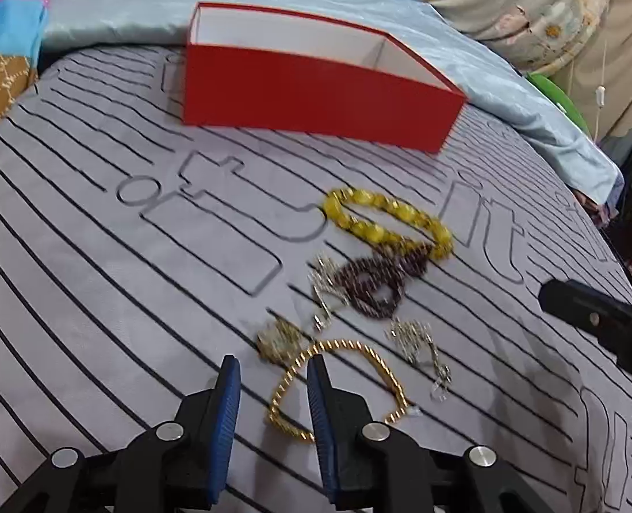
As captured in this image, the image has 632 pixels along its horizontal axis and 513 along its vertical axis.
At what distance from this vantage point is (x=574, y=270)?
0.880ft

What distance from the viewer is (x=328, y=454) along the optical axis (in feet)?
0.245

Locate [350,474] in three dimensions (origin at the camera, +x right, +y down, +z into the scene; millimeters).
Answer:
(9, 48, 67)

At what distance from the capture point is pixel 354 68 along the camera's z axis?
0.226 m

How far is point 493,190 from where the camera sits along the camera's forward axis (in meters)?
0.302

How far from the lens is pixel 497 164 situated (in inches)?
13.76

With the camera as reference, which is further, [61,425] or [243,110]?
[243,110]

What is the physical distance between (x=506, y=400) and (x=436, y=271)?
8.9 cm

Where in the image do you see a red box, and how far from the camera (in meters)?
[318,89], 0.237 meters

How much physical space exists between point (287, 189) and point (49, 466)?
0.191m

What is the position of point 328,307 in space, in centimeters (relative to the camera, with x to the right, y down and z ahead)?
(0.6, 2.5, 17.0)

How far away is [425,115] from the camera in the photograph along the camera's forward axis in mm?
272

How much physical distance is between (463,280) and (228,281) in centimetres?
14.4

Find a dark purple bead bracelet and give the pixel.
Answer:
(379, 281)

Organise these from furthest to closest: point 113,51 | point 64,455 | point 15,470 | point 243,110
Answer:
point 113,51 → point 243,110 → point 15,470 → point 64,455

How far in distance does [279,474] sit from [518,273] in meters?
0.217

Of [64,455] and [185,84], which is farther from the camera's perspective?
[185,84]

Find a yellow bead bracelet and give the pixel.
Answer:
(387, 220)

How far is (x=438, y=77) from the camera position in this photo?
0.978ft

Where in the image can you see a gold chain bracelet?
(384,370)

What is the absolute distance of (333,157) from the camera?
0.251m
